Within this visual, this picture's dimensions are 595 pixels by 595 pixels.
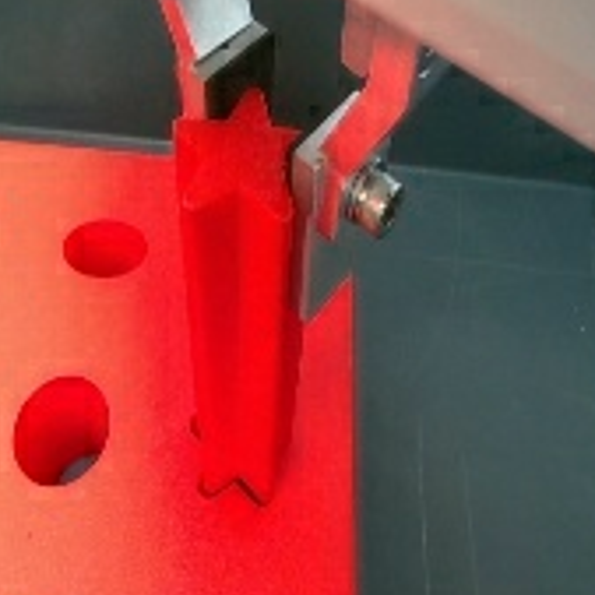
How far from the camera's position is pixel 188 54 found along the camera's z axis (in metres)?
0.128

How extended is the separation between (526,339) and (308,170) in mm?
223

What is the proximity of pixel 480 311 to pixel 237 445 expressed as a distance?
0.588 ft

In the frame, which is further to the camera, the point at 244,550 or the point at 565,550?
the point at 565,550

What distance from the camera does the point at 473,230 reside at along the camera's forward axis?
1.100 ft

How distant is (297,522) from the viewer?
0.186 metres

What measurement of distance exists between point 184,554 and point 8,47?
0.854 ft

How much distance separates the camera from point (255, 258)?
0.419 feet

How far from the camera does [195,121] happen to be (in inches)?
5.14

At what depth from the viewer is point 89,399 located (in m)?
0.208

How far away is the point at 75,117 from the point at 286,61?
5.34 inches

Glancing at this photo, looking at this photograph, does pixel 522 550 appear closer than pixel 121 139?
Yes

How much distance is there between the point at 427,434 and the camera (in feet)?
0.872

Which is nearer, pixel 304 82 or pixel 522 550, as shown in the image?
pixel 522 550

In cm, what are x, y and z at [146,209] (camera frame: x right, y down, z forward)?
(-7.0, -3.0, 25.0)

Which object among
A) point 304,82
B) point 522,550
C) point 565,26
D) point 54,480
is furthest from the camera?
point 304,82

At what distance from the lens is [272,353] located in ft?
0.472

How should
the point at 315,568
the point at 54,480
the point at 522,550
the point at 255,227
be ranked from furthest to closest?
the point at 522,550
the point at 54,480
the point at 315,568
the point at 255,227

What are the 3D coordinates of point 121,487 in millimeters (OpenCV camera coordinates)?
(-62, 50, 184)

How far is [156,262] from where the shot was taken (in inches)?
9.26

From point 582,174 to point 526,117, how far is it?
50mm

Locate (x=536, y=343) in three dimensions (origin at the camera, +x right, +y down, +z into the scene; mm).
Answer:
(125, 19, 300)

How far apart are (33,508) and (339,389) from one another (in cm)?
11.6
